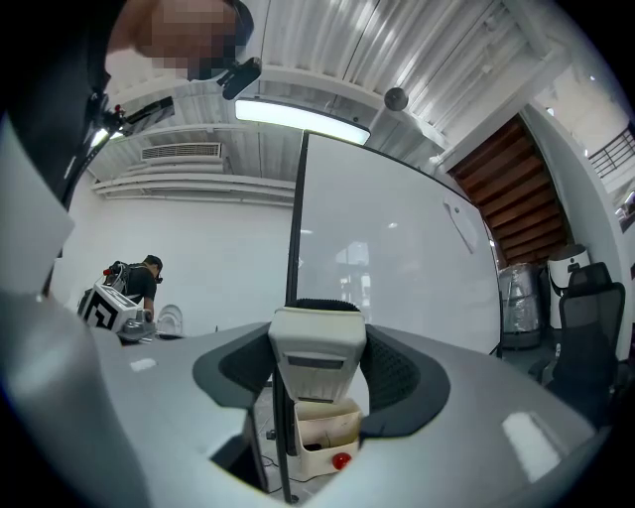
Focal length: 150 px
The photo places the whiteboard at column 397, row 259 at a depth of 37.3cm.
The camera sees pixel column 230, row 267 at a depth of 184.2cm.
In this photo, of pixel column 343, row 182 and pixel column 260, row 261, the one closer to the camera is pixel column 343, row 182.
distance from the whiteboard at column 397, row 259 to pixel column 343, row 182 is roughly 26.1cm
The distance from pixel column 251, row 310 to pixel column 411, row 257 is 193.0cm.
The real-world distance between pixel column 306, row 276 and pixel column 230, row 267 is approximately 193.1cm.
